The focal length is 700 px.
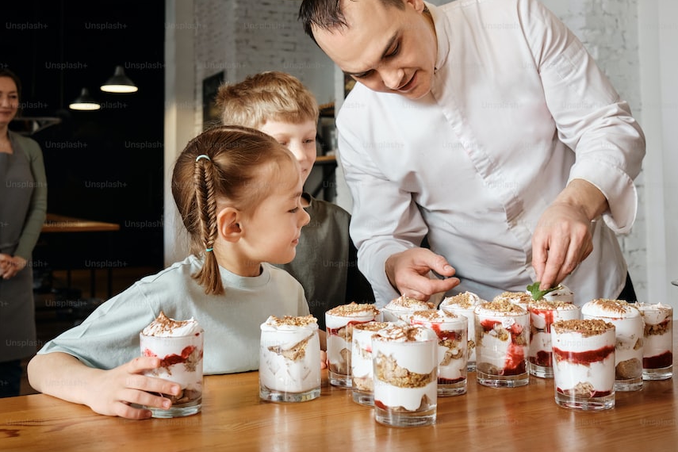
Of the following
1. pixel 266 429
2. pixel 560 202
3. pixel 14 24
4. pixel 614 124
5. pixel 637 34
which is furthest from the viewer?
pixel 14 24

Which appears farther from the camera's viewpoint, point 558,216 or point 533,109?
point 533,109

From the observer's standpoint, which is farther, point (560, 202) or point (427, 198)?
point (427, 198)

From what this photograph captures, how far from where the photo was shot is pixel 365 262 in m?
1.91

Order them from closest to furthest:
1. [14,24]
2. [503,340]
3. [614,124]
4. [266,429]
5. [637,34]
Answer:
[266,429], [503,340], [614,124], [637,34], [14,24]

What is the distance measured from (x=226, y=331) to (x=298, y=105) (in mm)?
739

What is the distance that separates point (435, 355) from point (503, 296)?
422 millimetres

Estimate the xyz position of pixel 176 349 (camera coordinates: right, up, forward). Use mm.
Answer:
(-240, -182, 1037)

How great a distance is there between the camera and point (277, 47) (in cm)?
718

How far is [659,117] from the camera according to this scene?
3.80 metres

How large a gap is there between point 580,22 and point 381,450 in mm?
3350

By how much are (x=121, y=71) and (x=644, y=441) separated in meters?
7.27

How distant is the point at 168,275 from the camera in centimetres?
134

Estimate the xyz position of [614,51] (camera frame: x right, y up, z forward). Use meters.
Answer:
(1.50, 0.95, 3.78)

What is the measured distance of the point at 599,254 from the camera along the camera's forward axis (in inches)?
75.6

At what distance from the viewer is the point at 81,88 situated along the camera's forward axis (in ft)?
34.0

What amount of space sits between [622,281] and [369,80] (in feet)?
3.16

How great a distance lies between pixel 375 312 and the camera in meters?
1.22

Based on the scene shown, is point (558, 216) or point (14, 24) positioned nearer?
point (558, 216)

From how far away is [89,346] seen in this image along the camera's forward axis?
1.21 meters

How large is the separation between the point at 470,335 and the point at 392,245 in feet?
2.03

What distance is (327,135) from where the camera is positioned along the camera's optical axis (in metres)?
6.20

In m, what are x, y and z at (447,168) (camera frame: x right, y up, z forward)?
(0.29, 0.16, 1.88)
